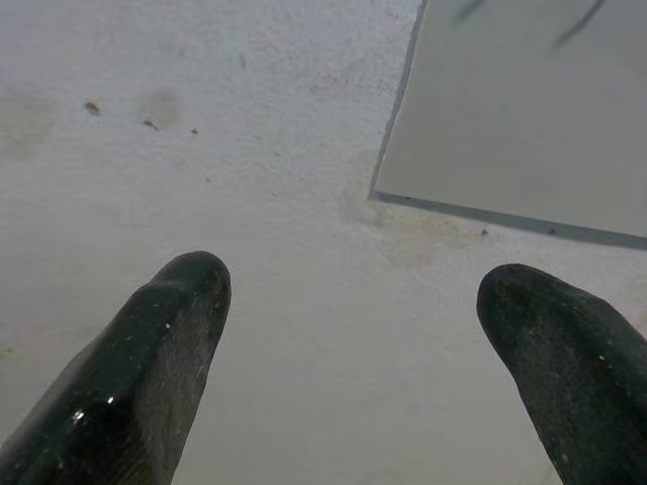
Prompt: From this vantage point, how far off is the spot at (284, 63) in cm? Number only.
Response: 24.0

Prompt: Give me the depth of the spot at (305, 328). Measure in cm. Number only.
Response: 33.0

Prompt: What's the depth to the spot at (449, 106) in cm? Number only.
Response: 25.8

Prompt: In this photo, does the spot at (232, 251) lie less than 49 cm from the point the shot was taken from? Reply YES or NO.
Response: YES

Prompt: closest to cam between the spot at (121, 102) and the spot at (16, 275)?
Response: spot at (121, 102)

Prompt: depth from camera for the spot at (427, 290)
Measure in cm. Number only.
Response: 32.2

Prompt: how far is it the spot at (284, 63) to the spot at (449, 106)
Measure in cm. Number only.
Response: 10.5

